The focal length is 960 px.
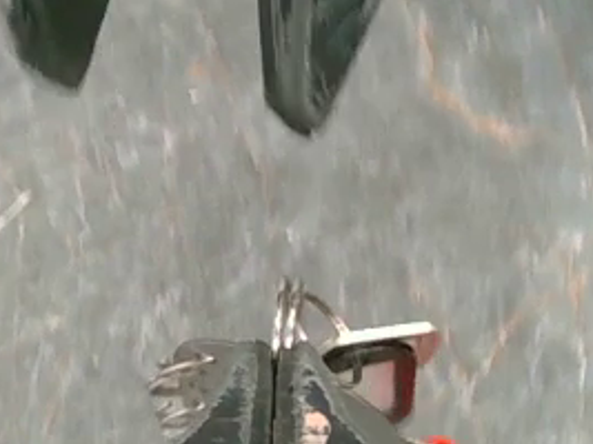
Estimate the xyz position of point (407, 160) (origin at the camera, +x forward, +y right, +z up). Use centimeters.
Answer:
(55.3, 6.3, 3.5)

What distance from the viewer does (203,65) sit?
2.091ft

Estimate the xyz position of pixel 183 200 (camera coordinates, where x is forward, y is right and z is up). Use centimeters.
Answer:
(57.8, -6.8, 1.3)

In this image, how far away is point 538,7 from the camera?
594 mm

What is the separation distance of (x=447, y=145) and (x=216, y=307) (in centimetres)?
16.1

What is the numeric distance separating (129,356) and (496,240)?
0.682 feet

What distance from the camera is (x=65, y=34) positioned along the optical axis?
0.16 m

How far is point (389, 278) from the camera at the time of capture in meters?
0.51

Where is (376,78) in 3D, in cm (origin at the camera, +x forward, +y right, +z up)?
(59.3, 4.9, 8.8)

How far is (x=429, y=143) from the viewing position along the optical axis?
0.56 meters

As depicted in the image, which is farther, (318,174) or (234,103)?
(234,103)

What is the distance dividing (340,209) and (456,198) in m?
0.07

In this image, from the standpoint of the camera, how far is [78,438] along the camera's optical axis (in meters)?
0.51

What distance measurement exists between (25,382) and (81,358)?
0.112ft

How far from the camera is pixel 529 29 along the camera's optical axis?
58.4cm

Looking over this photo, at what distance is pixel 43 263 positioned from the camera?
22.75 inches

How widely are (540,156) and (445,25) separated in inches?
4.73

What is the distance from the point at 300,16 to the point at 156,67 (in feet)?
1.74

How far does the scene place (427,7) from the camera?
24.28 inches
